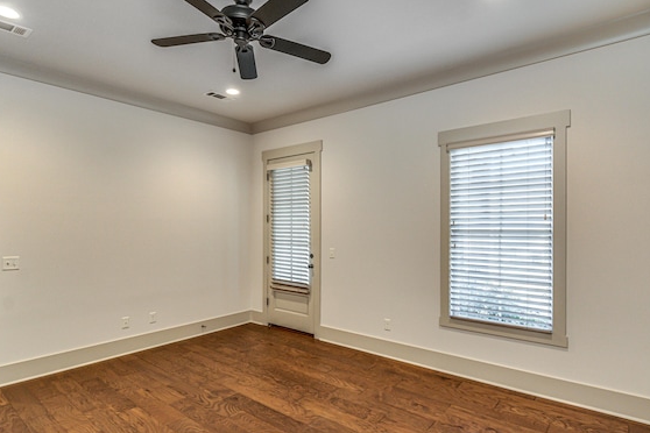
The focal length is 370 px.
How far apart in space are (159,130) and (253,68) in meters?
2.20

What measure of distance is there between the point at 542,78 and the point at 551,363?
2375 mm

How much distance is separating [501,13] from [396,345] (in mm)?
3119

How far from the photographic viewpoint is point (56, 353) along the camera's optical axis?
3.56 metres

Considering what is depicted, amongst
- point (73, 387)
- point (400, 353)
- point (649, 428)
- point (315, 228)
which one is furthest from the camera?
point (315, 228)

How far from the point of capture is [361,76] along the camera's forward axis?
377 cm

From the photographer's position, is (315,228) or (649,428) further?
(315,228)

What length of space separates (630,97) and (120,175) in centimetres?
474

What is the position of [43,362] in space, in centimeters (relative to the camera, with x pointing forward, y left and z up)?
(347, 269, -140)

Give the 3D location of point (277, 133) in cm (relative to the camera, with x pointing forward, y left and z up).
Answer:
(521, 66, 116)

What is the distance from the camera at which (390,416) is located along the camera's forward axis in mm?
2786

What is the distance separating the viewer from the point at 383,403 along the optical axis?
2.98m

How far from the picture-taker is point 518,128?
323 cm

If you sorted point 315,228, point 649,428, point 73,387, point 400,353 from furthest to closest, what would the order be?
point 315,228 → point 400,353 → point 73,387 → point 649,428

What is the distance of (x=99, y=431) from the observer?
255cm

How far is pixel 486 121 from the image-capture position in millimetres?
3442

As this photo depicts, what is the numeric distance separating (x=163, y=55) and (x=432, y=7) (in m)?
2.27

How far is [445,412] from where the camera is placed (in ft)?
9.32

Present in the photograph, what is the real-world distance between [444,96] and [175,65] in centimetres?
260

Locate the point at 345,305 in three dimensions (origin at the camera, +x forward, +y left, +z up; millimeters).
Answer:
(4426, -243, -1072)

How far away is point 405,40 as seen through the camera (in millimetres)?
3060

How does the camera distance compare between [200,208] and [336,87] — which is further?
[200,208]

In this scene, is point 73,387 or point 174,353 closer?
point 73,387
